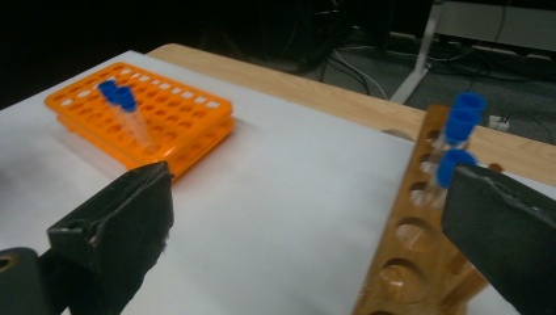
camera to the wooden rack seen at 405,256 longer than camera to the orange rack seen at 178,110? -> No
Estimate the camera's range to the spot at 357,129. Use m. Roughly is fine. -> Looks like 0.36m.
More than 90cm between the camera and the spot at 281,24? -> Yes
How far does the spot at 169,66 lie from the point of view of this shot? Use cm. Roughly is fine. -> Approximately 52cm.
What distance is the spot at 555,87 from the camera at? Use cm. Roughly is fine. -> About 143cm.
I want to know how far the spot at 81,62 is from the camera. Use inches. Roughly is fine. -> Looks like 40in.
